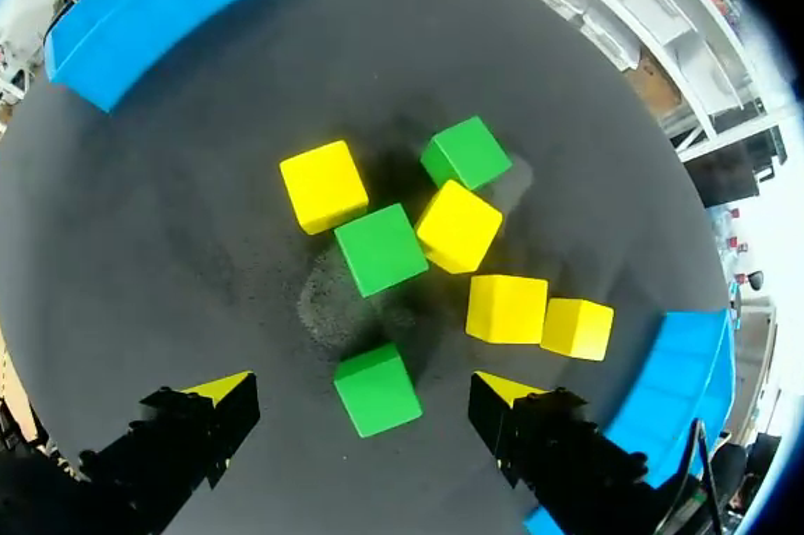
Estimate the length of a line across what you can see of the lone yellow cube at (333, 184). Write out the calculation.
True size ≈ 3.1 cm
Edges: (290, 201), (360, 174)
Size in pixels = √((360 − 290)² + (201 − 174)²) = 75 px
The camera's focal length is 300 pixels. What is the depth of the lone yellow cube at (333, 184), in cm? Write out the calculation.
Distance from the camera = focal length × true size ÷ size in pixels = 300 × 3.1 ÷ 75 = 12.4 cm
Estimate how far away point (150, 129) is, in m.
0.14
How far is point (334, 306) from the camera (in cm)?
14.1
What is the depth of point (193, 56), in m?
0.14
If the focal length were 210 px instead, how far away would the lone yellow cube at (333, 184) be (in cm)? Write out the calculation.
Distance from the camera = focal length × true size ÷ size in pixels = 210 × 3.1 ÷ 75 = 8.7 cm
